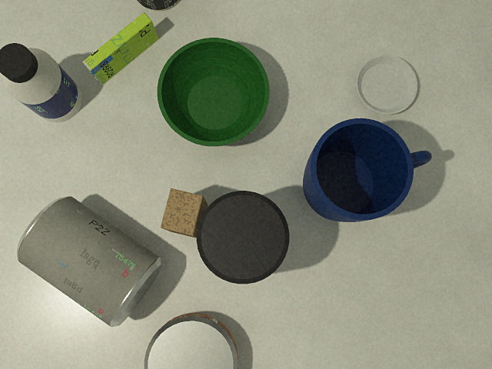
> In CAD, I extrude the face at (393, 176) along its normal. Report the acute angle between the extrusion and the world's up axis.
87°
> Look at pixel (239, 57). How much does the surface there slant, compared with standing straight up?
21°
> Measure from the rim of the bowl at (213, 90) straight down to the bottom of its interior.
38 millimeters
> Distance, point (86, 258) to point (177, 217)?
85 millimeters
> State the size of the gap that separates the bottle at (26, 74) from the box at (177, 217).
140 millimeters
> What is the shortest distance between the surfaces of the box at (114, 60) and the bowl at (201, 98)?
40 millimeters
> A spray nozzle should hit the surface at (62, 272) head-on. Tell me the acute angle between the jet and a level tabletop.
63°
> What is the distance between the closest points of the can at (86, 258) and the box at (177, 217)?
24 millimeters
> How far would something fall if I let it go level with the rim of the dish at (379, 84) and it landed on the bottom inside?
7 millimeters
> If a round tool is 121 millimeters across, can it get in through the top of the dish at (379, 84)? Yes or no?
No
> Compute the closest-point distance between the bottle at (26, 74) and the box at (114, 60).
19 millimeters
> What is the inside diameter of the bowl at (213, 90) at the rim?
99 millimeters
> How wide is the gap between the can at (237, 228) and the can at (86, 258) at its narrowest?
40 millimeters
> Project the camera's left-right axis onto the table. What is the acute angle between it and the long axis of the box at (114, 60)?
42°
